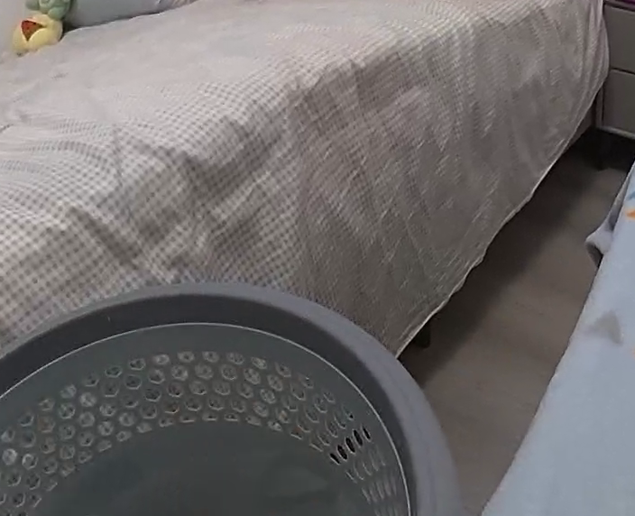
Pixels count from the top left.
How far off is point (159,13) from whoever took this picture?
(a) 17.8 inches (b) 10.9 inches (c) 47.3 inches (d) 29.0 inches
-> c
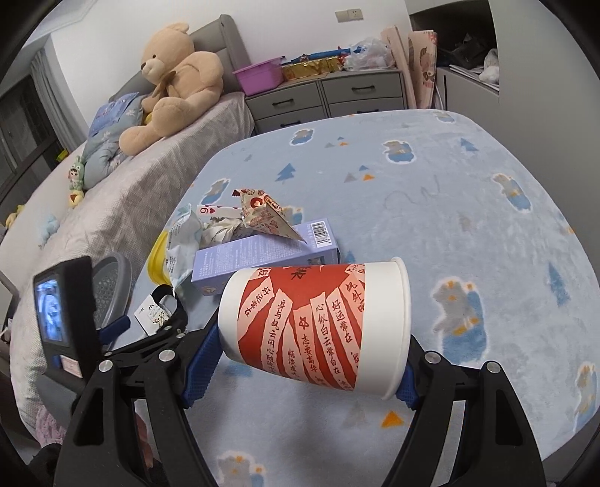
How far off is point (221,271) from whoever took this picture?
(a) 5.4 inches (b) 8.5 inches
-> b
